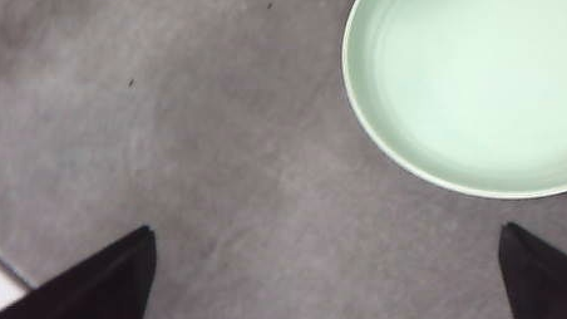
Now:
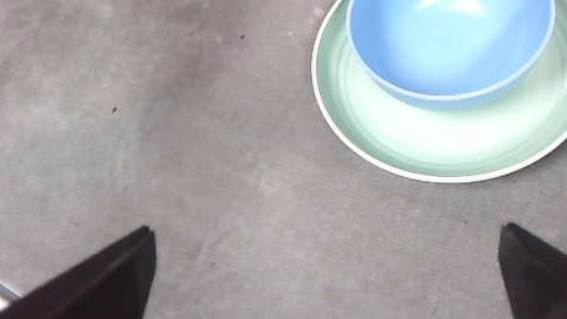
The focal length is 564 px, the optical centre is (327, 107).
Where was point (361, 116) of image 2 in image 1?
[397, 107]
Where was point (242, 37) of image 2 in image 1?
[270, 5]
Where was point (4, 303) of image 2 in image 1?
[14, 285]
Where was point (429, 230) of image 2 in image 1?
[468, 248]
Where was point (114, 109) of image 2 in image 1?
[131, 83]
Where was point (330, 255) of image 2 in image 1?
[353, 267]
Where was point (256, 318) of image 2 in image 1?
out of view
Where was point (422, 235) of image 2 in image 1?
[458, 253]
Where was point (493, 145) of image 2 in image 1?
[551, 152]
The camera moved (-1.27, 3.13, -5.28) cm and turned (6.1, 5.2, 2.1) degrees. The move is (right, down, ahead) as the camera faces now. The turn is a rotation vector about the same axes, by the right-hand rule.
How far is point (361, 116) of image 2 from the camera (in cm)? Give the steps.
Same point in image 1: (397, 107)
Lens distortion: small
With the camera's turn undone = (397, 107) rotated by (-6.1, -5.2, -2.1) degrees = (347, 165)
Shift in y = 165 - 116 = 49 px
Pixels from centre = 165 - 107 = 58 px
Depth = (focal length * move down - pixels from centre * move ahead) / shift = (564 * 3.13 - 58 * (-5.28)) / 49 = (1765.32 - (-306.24)) / 49 = 2071.56 / 49 = 42.3 cm
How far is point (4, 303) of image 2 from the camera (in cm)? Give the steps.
Same point in image 1: (14, 285)
Lens distortion: small
With the camera's turn undone = (14, 285) rotated by (-6.1, -5.2, -2.1) degrees = (-64, 380)
Shift in y = 380 - 303 = 77 px
Pixels from centre = 380 - 107 = 273 px
Depth = (focal length * move down - pixels from centre * move ahead) / shift = (564 * 3.13 - 273 * (-5.28)) / 77 = (1765.32 - (-1441.44)) / 77 = 3206.76 / 77 = 41.6 cm
